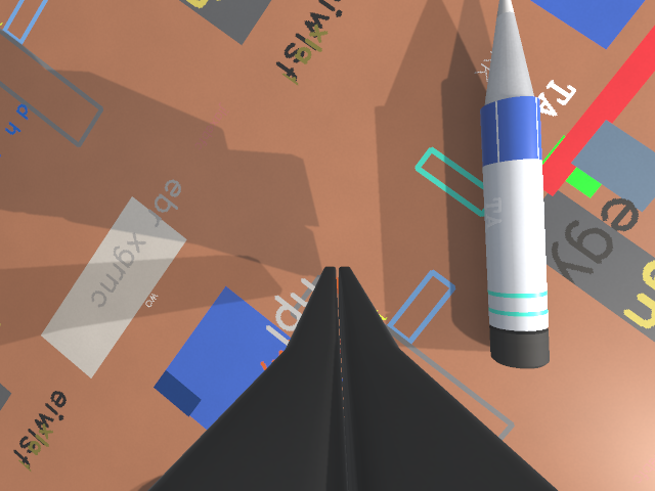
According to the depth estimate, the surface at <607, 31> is 11.7 centimeters from the camera.
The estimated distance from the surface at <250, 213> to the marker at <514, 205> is 8.5 centimeters.
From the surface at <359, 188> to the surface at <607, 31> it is 8.9 centimeters.
